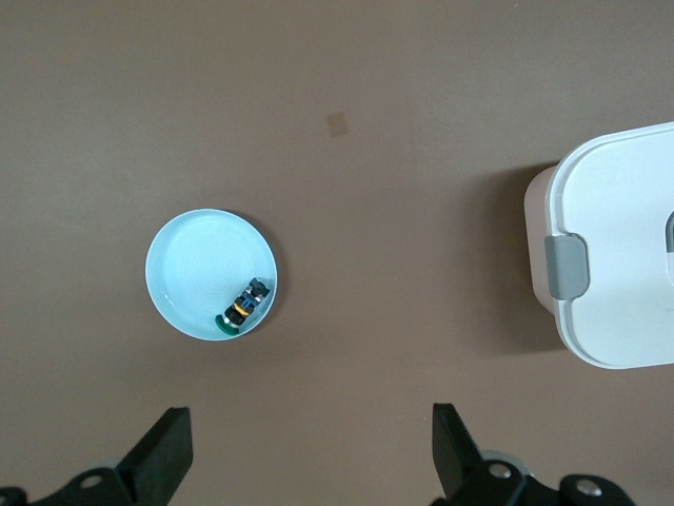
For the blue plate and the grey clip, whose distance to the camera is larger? the blue plate
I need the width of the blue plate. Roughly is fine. 19 cm
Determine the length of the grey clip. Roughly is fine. 6 cm
